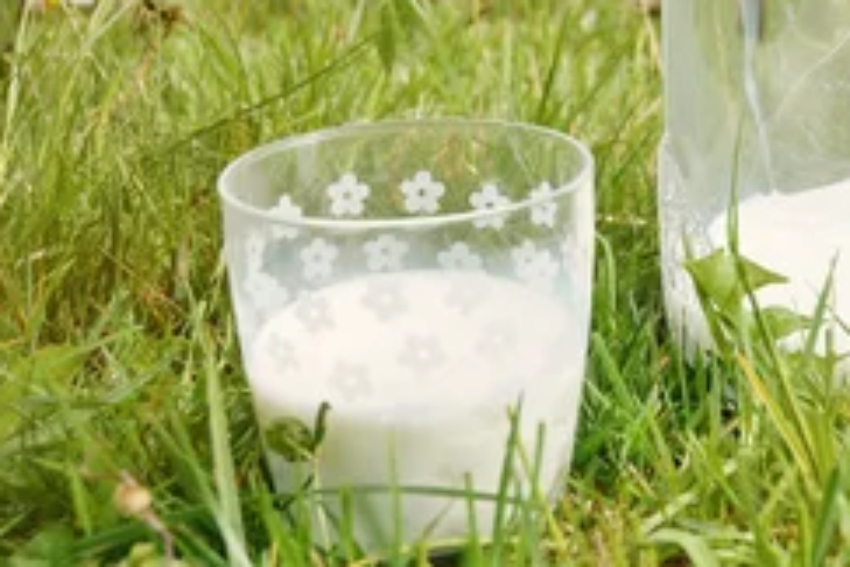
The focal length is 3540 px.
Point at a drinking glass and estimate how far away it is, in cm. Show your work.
Position in the image: (414, 320)
Edges: (411, 124), (414, 544)
Size in pixels = sqrt((414 - 411)^2 + (544 - 124)^2) = 420 px
Physical size: about 10.4 cm
Depth = focal length * physical size / size in pixels = 3540 * 10.4 / 420 = 87.7 cm
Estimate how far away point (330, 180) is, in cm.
92.3
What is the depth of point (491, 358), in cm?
86.7
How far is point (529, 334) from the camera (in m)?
0.873
